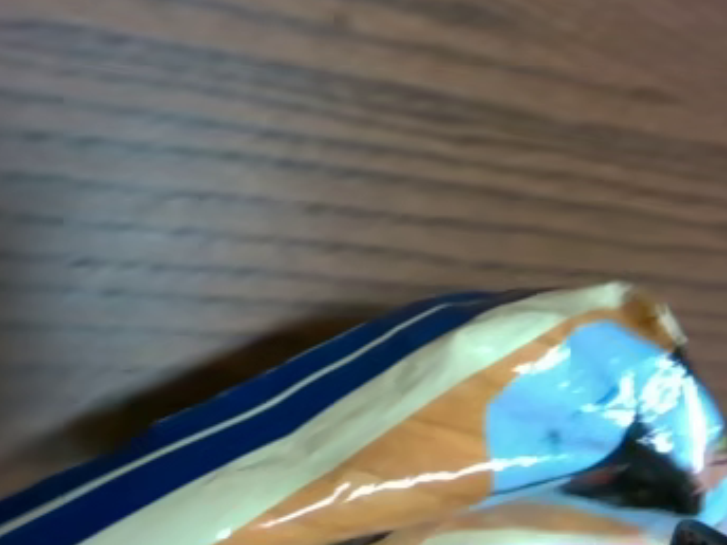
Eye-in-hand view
Question: camera to the point at (53, 157) longer than camera to the point at (635, 180)? Yes or no?
Answer: no

Question: camera to the point at (284, 184) longer than camera to the snack packet @ (461, 438)? Yes or no?
Answer: yes

Question: camera to the point at (459, 49) longer than camera to the point at (64, 423)? Yes or no?
Answer: yes

Question: camera to the point at (119, 205) longer than camera to the point at (326, 482)? Yes or no?
Answer: yes

Question: What's the spatial distance between the snack packet @ (461, 438) and the point at (284, 184) in m? No need to be exact.
Answer: approx. 0.07 meters

